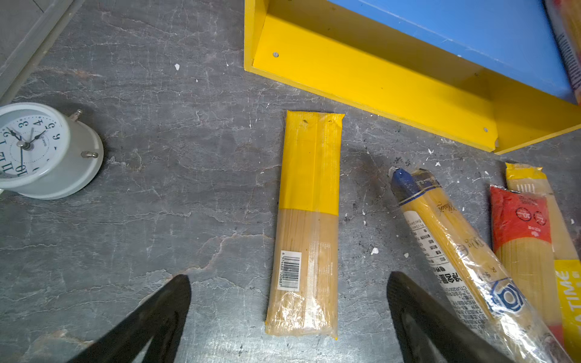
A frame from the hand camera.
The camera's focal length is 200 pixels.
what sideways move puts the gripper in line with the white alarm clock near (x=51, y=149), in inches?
It comes to 8.9 in to the left.
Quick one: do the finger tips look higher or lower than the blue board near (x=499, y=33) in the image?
The finger tips are lower in the image.
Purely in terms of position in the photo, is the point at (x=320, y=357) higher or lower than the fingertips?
In the photo, the point at (x=320, y=357) appears lower than the fingertips.
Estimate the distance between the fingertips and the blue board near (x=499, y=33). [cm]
37.4 cm.
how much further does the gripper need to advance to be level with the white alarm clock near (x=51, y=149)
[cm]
That'd be 12.3 cm.
